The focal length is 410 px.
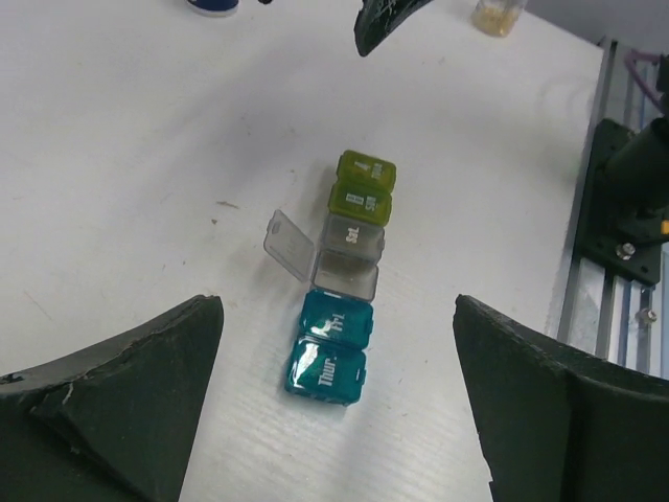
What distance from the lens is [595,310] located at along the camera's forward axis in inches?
12.04

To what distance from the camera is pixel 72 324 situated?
0.22m

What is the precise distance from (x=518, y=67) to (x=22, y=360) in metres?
0.51

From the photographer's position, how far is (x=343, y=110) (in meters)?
0.35

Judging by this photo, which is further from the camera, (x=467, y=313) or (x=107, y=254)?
(x=107, y=254)

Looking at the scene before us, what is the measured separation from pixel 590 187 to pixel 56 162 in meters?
0.42

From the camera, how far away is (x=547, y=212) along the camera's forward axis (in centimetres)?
34.4

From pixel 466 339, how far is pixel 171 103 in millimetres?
288

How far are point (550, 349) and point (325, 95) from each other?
316 mm

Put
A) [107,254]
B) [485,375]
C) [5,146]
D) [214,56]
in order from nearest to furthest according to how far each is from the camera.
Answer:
[485,375] < [107,254] < [5,146] < [214,56]

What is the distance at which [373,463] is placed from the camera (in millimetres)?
216

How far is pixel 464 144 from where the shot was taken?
365mm

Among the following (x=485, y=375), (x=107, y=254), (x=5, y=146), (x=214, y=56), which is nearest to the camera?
(x=485, y=375)

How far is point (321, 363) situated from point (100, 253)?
0.15 meters

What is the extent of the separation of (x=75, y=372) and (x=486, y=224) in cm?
30.0

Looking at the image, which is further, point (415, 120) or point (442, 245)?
point (415, 120)

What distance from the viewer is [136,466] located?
9.0 centimetres

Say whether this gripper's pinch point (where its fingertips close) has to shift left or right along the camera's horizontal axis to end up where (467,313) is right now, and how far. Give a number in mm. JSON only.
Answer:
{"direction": "right", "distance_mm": 42}

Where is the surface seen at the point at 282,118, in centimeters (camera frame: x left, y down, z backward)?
(4.2, -11.1, -33.2)

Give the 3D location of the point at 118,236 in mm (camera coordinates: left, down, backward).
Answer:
(133, -11, -250)

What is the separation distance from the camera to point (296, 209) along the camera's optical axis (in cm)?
28.9

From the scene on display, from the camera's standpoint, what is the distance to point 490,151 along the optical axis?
36.9 cm

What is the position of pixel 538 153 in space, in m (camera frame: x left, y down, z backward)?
(-0.192, -0.096, -0.382)

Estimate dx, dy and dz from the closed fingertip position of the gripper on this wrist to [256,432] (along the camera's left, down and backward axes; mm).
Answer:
(41, 74, -62)

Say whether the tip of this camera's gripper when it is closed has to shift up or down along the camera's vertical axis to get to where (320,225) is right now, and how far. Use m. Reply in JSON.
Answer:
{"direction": "up", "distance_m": 0.039}

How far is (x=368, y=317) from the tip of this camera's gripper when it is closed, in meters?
0.09
